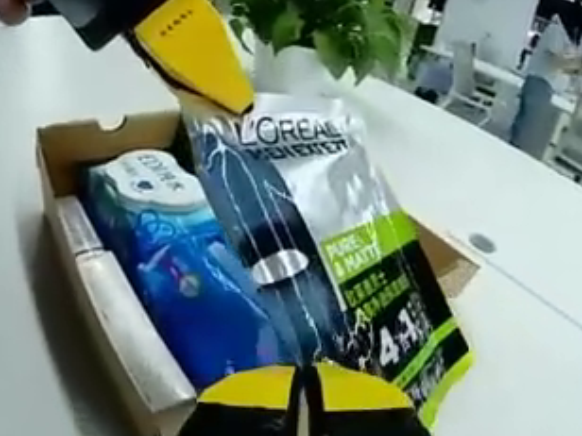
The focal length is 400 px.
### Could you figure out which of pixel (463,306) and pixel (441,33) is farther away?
pixel (441,33)

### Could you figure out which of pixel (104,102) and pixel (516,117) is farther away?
pixel (516,117)

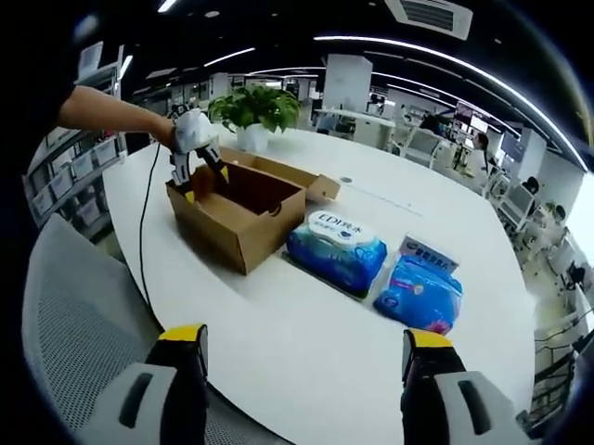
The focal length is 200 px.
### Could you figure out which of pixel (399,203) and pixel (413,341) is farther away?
pixel (399,203)

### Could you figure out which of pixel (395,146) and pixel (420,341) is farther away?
pixel (395,146)

